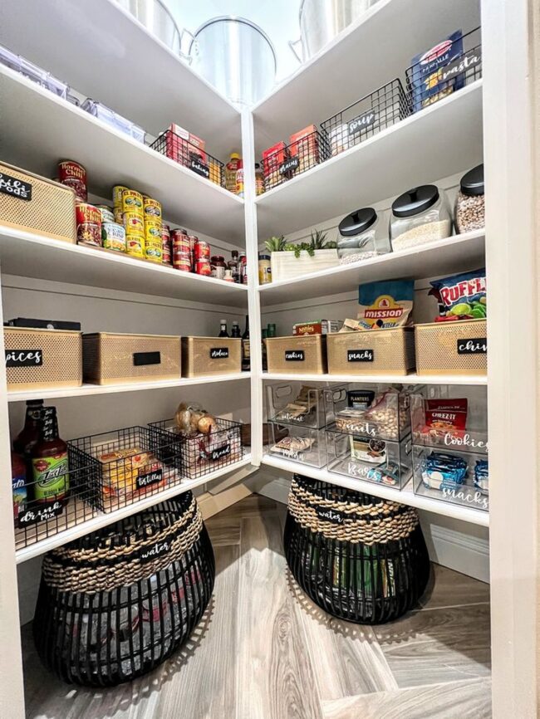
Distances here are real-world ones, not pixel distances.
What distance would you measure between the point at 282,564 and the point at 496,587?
853 mm

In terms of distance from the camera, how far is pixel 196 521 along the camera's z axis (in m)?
1.04

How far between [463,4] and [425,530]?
6.22ft

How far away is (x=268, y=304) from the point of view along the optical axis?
1.71 meters

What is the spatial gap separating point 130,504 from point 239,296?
0.99 metres

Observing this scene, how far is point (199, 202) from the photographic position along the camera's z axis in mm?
1225

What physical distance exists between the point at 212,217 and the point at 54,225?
0.73 metres

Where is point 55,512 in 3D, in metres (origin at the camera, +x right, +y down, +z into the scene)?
(-0.60, 0.43, 0.80)

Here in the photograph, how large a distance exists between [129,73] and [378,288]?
1.23 meters

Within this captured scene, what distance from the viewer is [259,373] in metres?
1.27

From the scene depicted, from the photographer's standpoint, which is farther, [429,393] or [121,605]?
[429,393]

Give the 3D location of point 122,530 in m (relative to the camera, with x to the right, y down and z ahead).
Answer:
(-0.53, 0.61, 1.02)

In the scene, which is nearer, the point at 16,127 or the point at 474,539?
the point at 16,127

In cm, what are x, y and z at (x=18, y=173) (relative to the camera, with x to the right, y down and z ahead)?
(-62, -46, 71)

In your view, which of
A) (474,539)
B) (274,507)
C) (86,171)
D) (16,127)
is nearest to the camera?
(16,127)

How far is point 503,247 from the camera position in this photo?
26.8 inches

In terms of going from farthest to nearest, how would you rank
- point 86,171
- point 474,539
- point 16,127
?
1. point 474,539
2. point 86,171
3. point 16,127

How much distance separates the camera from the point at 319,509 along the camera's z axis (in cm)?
106

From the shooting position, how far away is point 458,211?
0.85 m

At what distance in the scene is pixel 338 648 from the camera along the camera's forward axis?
37.0 inches

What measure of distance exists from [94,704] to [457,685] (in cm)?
103

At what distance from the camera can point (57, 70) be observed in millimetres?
1010

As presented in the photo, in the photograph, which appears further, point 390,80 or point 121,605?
point 390,80
